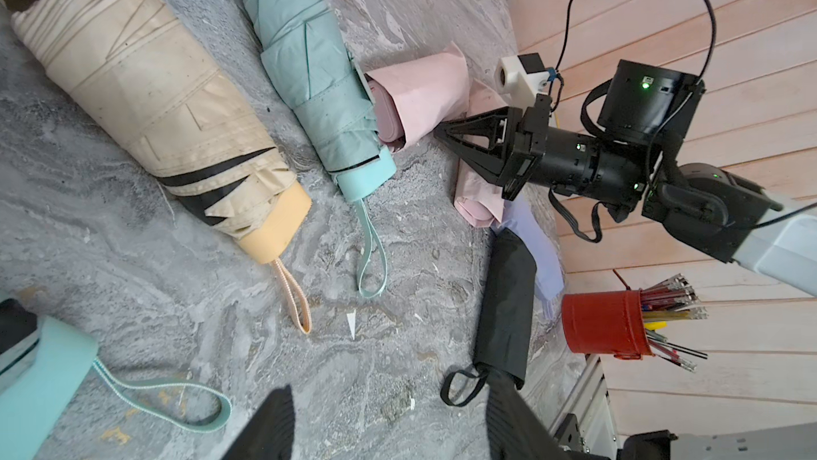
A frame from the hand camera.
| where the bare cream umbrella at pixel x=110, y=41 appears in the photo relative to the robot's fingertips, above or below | above |
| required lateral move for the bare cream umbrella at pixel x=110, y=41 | left |
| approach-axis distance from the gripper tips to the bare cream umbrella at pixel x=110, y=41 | 4 in |
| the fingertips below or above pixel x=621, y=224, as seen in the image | below |
